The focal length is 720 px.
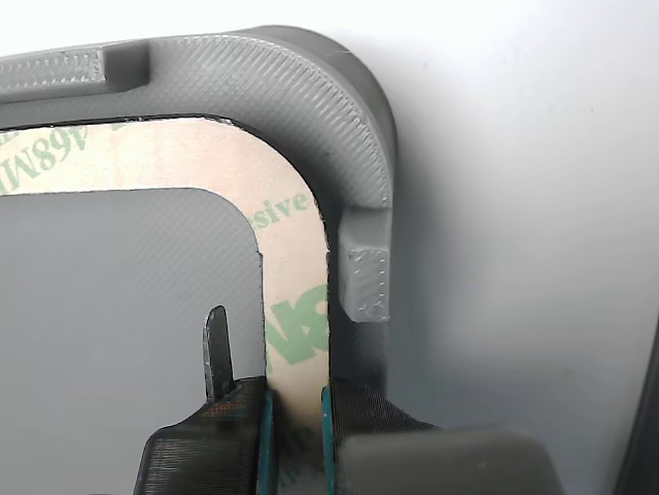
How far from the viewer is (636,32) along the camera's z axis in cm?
15.9

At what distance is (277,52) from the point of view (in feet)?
0.378
